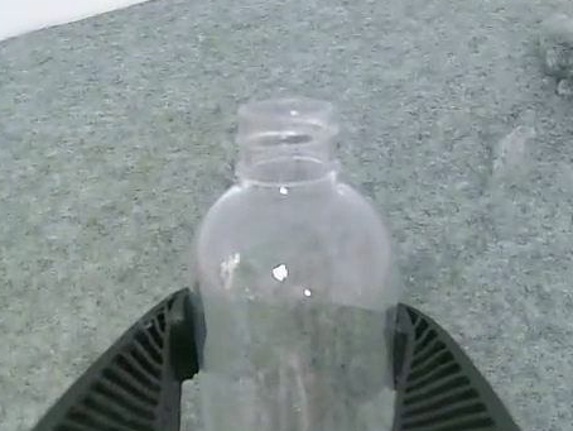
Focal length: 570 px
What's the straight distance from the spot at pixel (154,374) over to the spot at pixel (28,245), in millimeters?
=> 228
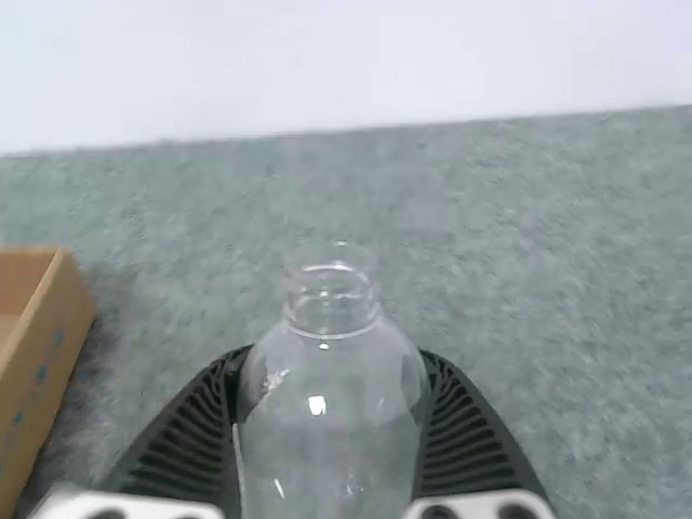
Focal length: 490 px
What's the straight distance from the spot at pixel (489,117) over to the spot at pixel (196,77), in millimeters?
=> 255
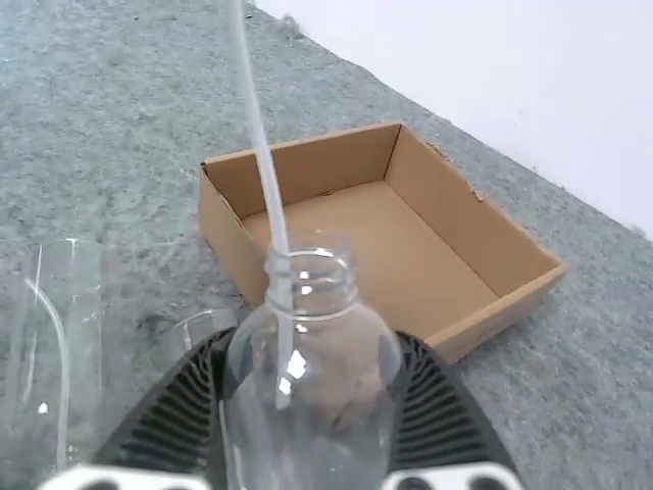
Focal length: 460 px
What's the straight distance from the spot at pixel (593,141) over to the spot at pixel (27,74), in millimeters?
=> 455
